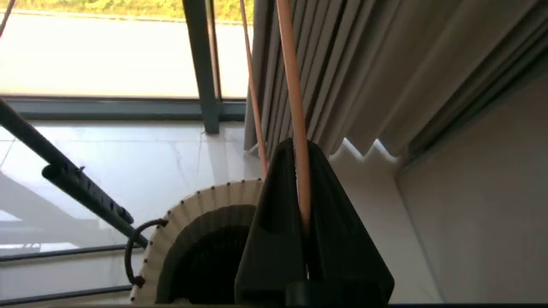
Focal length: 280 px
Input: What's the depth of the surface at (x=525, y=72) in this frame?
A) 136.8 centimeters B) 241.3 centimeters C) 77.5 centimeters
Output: C
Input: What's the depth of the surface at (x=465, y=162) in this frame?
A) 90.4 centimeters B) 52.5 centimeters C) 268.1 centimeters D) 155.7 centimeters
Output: A
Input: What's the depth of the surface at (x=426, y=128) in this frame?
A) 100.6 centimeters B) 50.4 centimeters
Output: A
